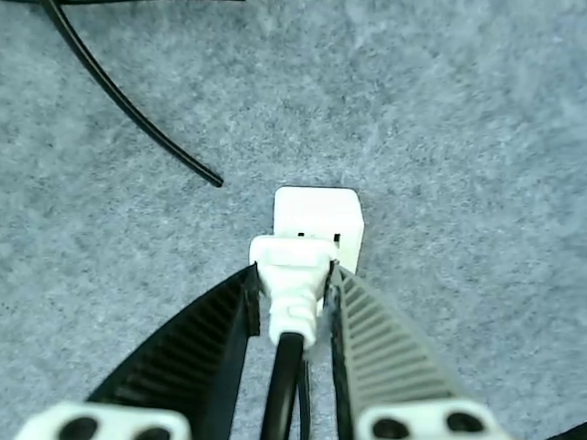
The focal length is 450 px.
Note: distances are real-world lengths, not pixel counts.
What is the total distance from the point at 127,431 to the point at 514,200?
0.497 ft

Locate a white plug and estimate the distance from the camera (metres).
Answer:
[288,258], 0.140 metres

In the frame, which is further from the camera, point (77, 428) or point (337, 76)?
point (337, 76)

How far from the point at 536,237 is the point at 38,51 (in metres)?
0.188

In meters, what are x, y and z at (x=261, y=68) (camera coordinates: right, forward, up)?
(-0.010, 0.143, 0.048)

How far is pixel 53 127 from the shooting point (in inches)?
5.96

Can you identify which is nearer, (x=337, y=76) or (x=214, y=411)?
(x=214, y=411)

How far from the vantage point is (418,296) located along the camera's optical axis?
192 millimetres

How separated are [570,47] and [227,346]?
5.39 inches

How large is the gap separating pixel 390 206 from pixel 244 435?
0.501 ft

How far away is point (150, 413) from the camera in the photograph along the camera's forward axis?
3.02 inches

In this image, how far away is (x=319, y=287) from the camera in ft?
0.439

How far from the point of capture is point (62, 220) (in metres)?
0.171

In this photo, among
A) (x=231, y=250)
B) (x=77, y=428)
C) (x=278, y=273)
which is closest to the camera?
(x=77, y=428)

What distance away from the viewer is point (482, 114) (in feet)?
0.498

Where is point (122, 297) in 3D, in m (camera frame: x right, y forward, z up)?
(-0.073, 0.191, -0.033)

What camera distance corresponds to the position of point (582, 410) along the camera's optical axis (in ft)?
0.755

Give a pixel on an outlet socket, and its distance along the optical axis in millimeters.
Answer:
(316, 211), 147 millimeters

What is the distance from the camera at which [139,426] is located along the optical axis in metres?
0.073
